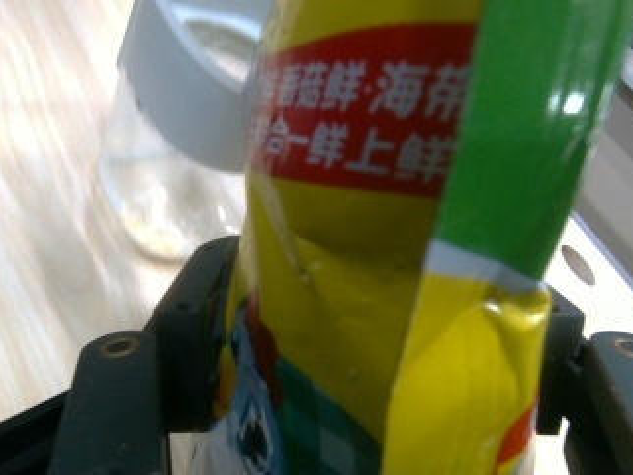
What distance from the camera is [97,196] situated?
20.3cm

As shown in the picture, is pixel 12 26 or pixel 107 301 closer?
pixel 107 301

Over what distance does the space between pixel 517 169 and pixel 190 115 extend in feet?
0.394

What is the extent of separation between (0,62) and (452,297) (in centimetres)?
26.6

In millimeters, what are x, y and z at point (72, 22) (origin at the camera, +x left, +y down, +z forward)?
(153, -135, 263)

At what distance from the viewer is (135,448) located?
0.049m

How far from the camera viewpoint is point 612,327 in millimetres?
409

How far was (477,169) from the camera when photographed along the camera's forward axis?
0.046 metres

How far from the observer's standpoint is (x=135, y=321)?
7.05 inches

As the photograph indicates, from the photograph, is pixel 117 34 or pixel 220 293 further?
pixel 117 34

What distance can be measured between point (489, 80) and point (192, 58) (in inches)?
4.49

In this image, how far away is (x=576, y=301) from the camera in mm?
401

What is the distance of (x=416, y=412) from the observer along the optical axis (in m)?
0.050

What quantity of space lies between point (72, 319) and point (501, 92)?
0.176m

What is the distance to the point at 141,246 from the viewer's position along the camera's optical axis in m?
0.200

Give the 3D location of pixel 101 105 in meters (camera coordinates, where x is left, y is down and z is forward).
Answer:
(0.121, -0.074, 0.237)

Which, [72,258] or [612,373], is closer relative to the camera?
[612,373]
